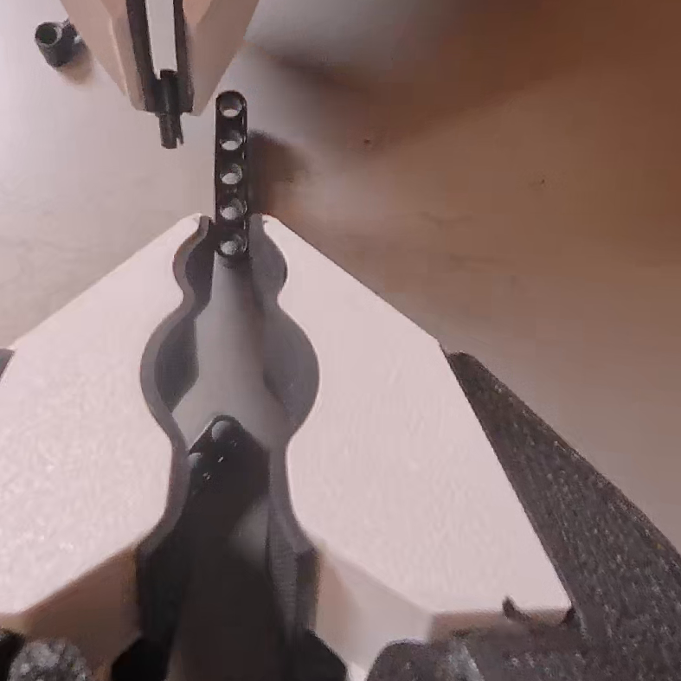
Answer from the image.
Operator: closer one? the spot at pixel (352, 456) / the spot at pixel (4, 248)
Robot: spot at pixel (352, 456)
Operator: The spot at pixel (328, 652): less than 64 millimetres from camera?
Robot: No.
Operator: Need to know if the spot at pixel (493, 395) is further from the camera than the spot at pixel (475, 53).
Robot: No.
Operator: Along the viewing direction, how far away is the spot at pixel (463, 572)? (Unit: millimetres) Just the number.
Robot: 72
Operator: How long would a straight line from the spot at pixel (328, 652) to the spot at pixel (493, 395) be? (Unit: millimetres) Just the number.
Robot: 74
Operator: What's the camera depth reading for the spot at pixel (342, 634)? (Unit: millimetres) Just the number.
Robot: 75
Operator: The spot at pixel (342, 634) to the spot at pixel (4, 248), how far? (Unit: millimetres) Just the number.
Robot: 123
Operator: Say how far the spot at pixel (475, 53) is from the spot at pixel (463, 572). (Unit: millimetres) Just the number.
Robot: 135
